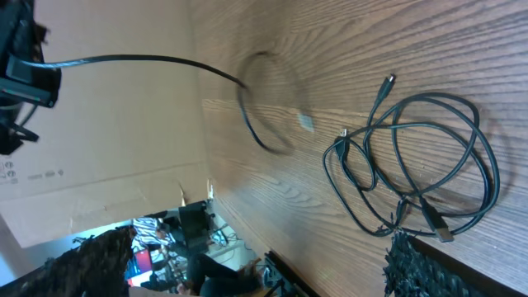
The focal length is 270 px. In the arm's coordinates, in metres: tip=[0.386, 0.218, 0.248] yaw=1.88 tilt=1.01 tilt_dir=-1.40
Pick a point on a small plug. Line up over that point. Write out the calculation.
Small plug: pixel (433, 218)
Spot straight below the gripper: (518, 140)
Error right in the picture ≈ -0.039 m
Error up in the picture ≈ -0.089 m
Picture right, in the arm's axes = (cos(yaw), sin(yaw)) = (cos(1.88), sin(1.88)) = (-0.304, 0.953)
Picture up, in the arm's axes = (-sin(yaw), cos(yaw)) = (-0.953, -0.304)
Move = error right × picture right + error up × picture up = -0.039 × (-0.304, 0.953) + (-0.089) × (-0.953, -0.304) = (0.097, -0.010) m
New position = tip + move = (0.386, 0.218) + (0.097, -0.010) = (0.483, 0.208) m
Distance to move = √(0.097² + (-0.010)²) = 0.098 m
Lined up before moving (within 0.02 m)? 0.098 ≥ 0.02, so no
